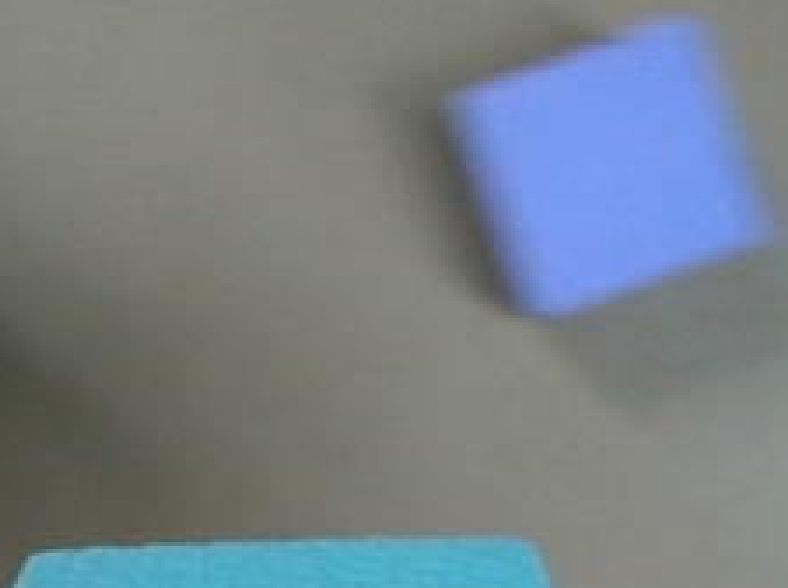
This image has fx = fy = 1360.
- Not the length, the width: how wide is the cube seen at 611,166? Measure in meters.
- 0.066 m.
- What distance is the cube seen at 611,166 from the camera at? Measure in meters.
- 0.338 m.
